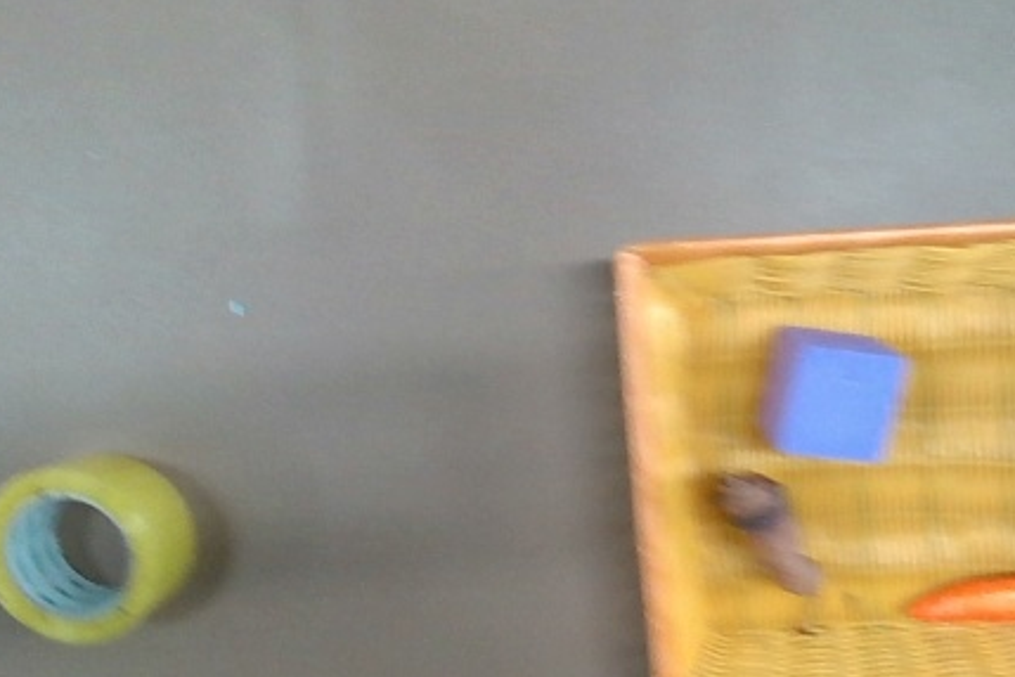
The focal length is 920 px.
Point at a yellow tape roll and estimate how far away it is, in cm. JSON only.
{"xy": [36, 585], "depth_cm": 56.8}
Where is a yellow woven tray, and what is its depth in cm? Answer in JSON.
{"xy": [1009, 313], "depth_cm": 54.9}
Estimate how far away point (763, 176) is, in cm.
54.4
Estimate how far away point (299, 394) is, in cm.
57.7
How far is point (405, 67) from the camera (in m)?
0.538
